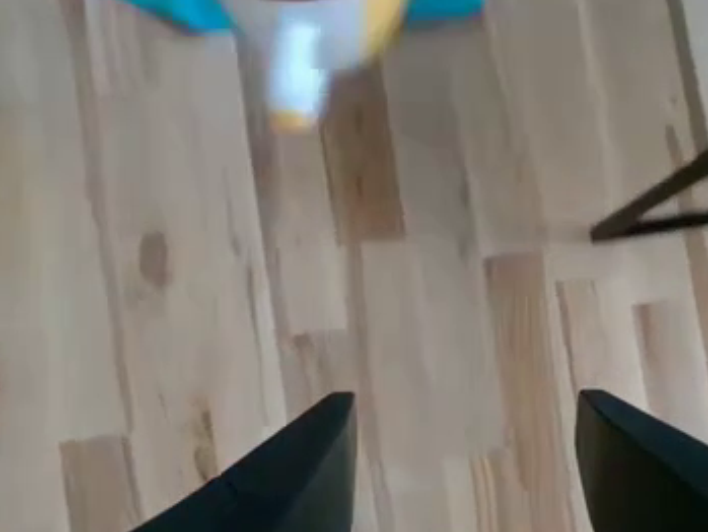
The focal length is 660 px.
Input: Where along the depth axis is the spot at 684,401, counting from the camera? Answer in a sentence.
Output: The camera is separated from the spot at 684,401 by 39.9 centimeters.
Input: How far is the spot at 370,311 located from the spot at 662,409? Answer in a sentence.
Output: The 3D distance between the spot at 370,311 and the spot at 662,409 comes to 19.6 centimeters.
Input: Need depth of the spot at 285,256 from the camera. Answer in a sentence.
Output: The spot at 285,256 has a depth from the camera of 40.8 centimeters.
